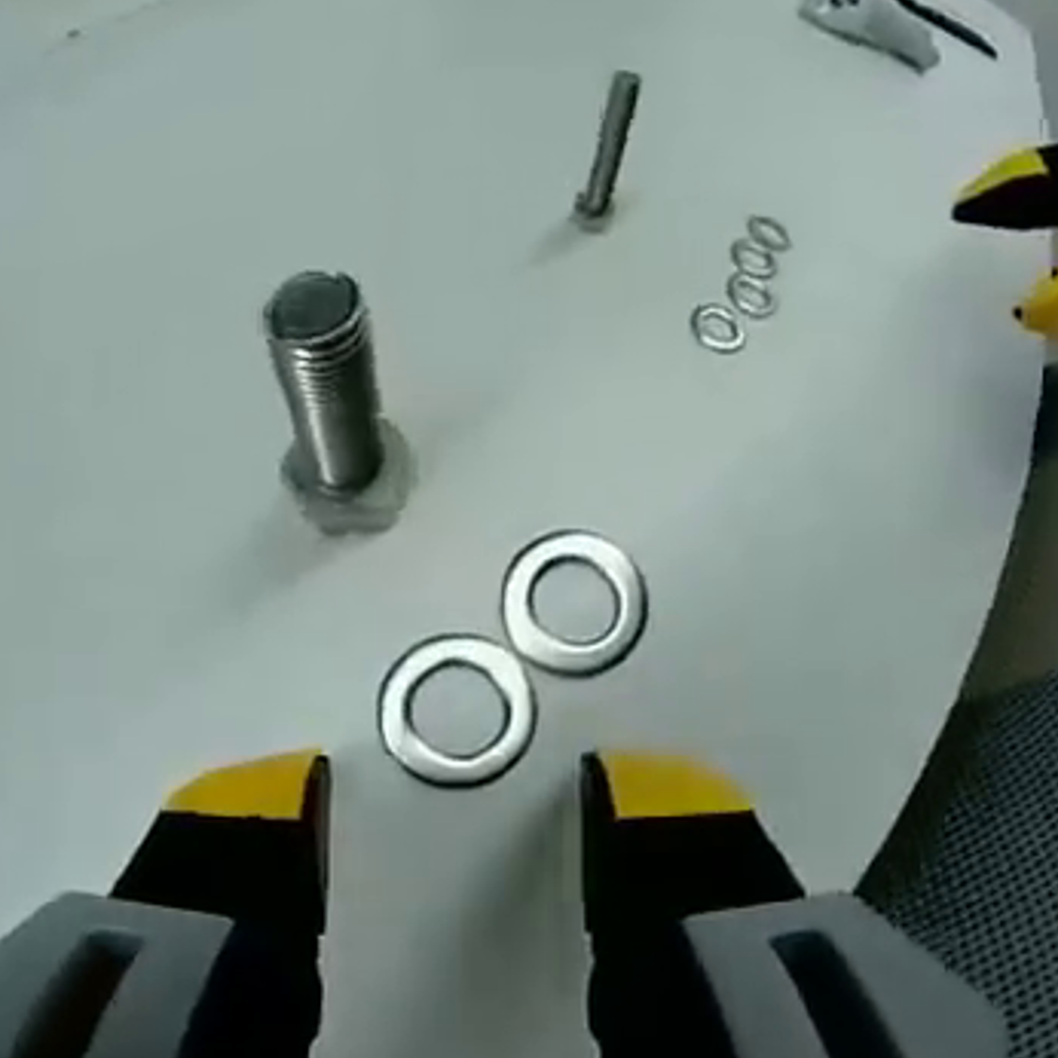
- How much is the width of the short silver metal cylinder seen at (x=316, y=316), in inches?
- Around 0.7 inches across.
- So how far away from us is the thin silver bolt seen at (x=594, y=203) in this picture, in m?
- The thin silver bolt seen at (x=594, y=203) sits about 0.208 metres away.
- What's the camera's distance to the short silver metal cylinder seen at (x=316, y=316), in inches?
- Depth: 4.2 inches.
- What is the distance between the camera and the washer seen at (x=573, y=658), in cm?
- I'd estimate 14.7 centimetres.
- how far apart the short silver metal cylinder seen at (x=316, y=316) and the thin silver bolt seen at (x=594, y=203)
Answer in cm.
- About 14.1 centimetres, straight-line.
